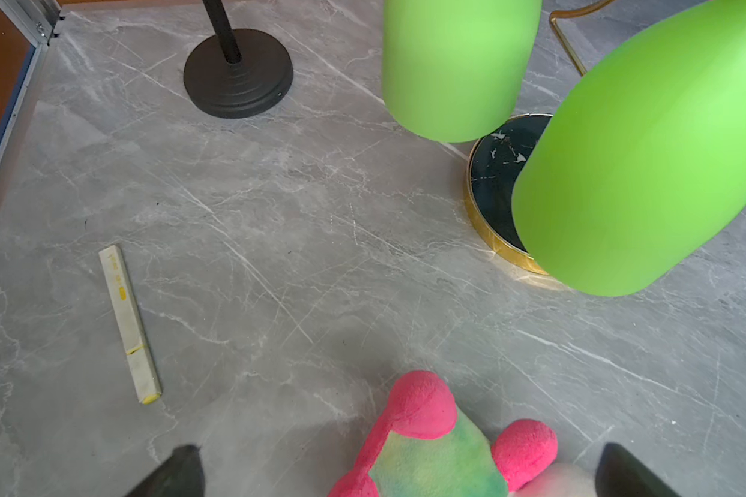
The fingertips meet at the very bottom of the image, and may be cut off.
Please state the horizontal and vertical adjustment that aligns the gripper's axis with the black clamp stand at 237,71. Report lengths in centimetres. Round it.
16 cm to the left; 5 cm up.
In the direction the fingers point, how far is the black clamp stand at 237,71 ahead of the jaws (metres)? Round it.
Roughly 0.38 m.
